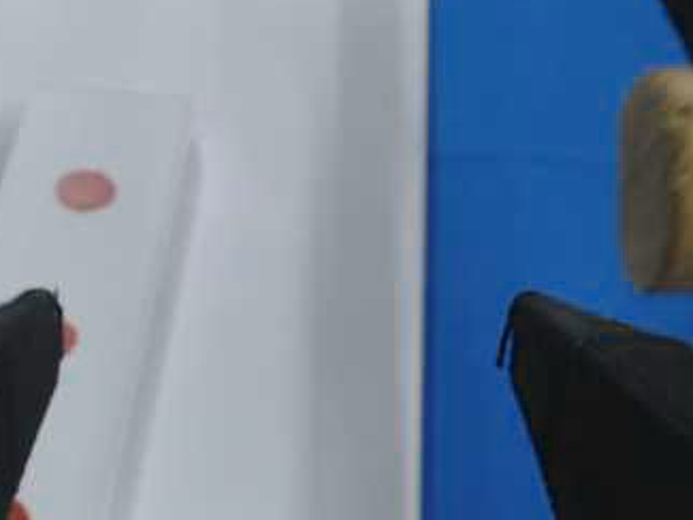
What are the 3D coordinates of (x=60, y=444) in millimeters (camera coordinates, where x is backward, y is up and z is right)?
(-355, -49, -75)

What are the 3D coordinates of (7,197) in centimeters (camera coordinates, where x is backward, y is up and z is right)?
(-41.3, 1.9, -10.4)

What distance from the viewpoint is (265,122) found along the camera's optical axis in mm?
476

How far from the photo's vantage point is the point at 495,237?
0.451m

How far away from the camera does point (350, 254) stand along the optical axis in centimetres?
43.7

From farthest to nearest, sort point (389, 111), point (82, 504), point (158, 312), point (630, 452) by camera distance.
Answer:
point (389, 111) > point (158, 312) > point (82, 504) > point (630, 452)

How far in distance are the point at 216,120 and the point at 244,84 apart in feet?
0.072

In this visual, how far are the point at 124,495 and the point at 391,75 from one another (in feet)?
0.665

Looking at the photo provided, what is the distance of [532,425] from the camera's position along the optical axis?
0.158 m

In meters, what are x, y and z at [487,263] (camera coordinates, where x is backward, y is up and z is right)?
(-0.443, -0.001, 0.045)

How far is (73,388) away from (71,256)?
4.9 cm

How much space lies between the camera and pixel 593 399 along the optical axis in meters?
0.133

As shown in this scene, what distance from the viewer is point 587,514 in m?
0.140

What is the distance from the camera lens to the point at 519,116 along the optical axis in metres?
0.492

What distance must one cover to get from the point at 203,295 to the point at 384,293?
57 millimetres

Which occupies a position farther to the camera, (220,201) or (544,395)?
(220,201)

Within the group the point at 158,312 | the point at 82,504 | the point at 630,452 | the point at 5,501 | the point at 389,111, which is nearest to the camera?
the point at 630,452

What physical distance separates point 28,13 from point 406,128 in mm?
151

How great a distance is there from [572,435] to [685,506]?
0.108 feet

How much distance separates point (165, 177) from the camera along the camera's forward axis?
0.423 metres

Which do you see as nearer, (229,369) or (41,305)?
(41,305)

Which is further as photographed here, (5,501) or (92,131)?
(92,131)

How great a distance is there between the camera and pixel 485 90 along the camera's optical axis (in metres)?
0.500
